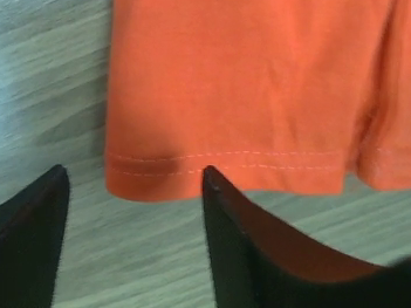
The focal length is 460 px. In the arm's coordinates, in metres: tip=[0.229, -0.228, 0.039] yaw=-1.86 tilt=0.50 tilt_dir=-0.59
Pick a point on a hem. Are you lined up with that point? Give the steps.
Hem: at (231, 164)
Where the gripper would land: (126, 155)
Error right in the picture ≈ 0.040 m
Error up in the picture ≈ -0.010 m
Picture right, in the arm's axes = (cos(yaw), sin(yaw)) = (cos(-1.86), sin(-1.86)) = (-0.285, -0.958)
Picture up, in the arm's axes = (-sin(yaw), cos(yaw)) = (0.958, -0.285)
Move = error right · picture right + error up · picture up = 0.040 · (-0.285, -0.958) + (-0.010) · (0.958, -0.285) = (-0.021, -0.035) m
New position = tip + move = (0.229, -0.228) + (-0.021, -0.035) = (0.208, -0.263) m
Distance to move = √((-0.021)² + (-0.035)²) = 0.041 m
Lined up (within 0.02 m)? 0.041 ≥ 0.02, so no
